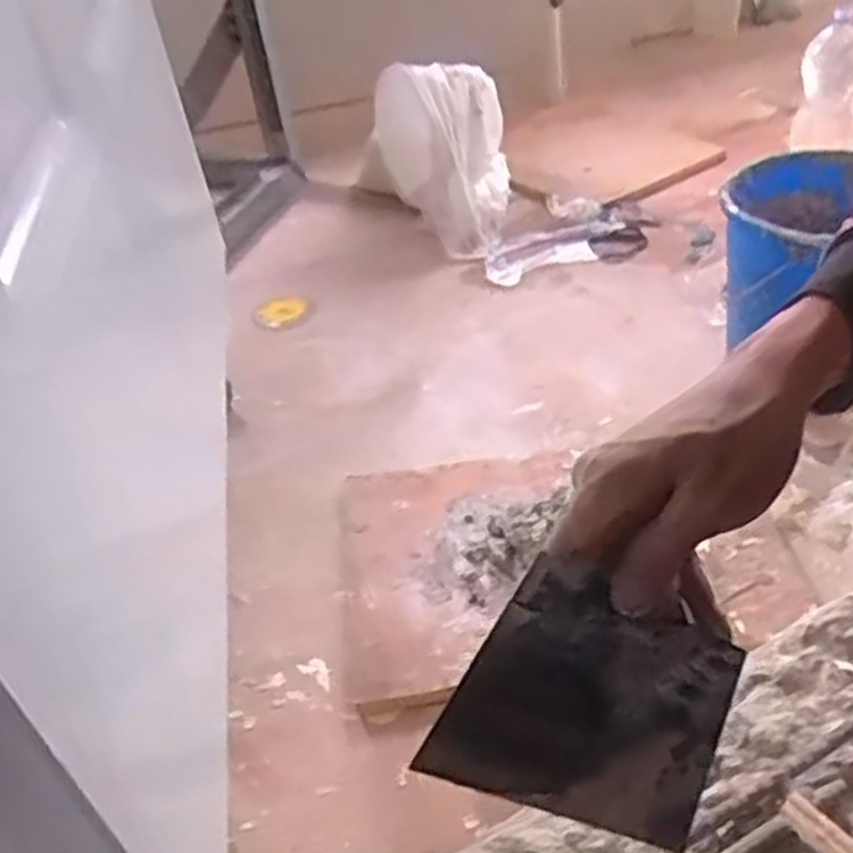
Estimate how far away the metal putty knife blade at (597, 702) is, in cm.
38.3
